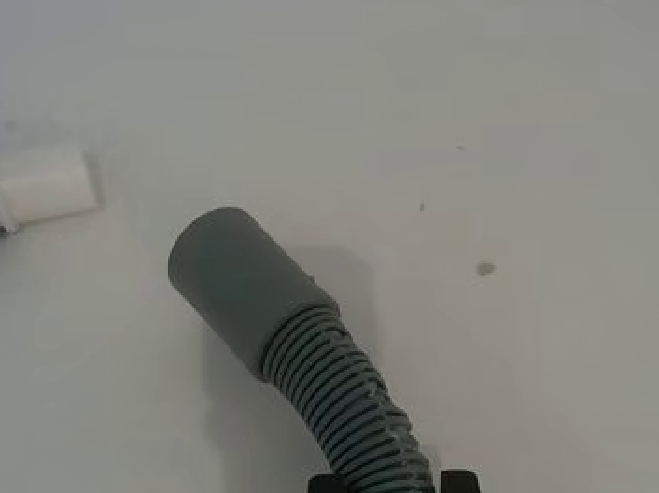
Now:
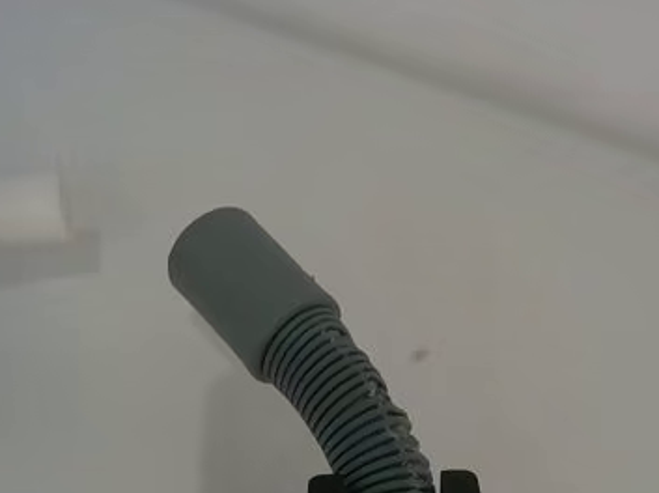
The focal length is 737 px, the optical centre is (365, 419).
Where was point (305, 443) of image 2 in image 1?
hidden
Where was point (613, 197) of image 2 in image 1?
out of view
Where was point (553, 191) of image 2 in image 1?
[605, 121]
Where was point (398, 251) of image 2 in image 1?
[432, 188]
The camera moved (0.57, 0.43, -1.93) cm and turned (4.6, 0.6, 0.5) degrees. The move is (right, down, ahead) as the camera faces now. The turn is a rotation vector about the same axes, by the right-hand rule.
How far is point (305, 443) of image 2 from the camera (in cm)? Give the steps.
In image 1: hidden, so can't triangulate
Depth ≈ 19.7 cm
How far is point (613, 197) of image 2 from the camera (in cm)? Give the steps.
In image 1: out of view, so can't triangulate
Depth ≈ 24.1 cm
